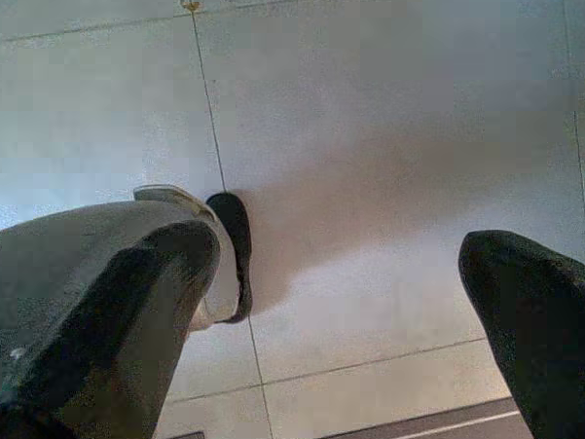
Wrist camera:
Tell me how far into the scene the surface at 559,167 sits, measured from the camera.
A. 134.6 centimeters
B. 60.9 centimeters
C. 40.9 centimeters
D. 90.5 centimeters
B
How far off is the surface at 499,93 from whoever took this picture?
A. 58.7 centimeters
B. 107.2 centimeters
A
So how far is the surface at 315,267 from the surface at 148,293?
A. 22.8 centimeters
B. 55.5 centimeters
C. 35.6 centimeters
B
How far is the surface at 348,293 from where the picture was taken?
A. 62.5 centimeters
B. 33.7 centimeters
A
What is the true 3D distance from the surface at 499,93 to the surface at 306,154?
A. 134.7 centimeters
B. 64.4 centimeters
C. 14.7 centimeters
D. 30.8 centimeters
D
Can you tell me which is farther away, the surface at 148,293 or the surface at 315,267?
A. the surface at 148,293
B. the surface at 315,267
B
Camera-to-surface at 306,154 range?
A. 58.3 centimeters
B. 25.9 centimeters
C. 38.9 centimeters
A
